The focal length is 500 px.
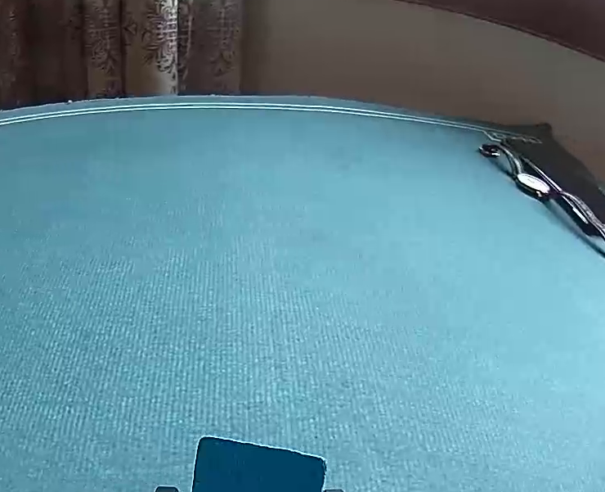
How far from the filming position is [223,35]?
0.690 m

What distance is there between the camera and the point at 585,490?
0.164 m

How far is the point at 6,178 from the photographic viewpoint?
0.326 meters

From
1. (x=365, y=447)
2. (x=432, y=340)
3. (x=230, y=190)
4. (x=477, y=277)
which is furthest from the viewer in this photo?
(x=230, y=190)

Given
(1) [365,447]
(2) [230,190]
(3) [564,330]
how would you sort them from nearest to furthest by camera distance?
1. (1) [365,447]
2. (3) [564,330]
3. (2) [230,190]

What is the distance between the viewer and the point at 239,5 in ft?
2.208

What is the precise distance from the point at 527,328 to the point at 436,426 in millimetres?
95

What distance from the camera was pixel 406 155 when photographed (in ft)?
1.368

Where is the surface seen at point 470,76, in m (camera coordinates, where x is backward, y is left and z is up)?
(-0.589, -0.211, 0.222)

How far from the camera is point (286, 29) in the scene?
0.687 m

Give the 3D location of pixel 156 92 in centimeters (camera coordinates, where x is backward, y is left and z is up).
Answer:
(-66.3, 19.4, 22.3)

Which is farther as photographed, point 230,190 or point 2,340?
point 230,190

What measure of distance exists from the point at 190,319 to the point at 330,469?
0.094 m

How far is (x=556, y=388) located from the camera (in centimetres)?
21.2

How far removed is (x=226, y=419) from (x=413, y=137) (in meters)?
0.357

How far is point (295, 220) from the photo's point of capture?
303mm

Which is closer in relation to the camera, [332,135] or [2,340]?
[2,340]

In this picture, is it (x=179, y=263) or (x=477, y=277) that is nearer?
(x=179, y=263)

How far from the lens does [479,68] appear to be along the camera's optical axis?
57.8cm

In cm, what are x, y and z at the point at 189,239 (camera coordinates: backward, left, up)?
(-27.3, 6.2, 0.5)

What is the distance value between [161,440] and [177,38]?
2.103ft

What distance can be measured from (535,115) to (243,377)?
53.2 centimetres

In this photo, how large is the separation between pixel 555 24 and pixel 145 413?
0.589 m
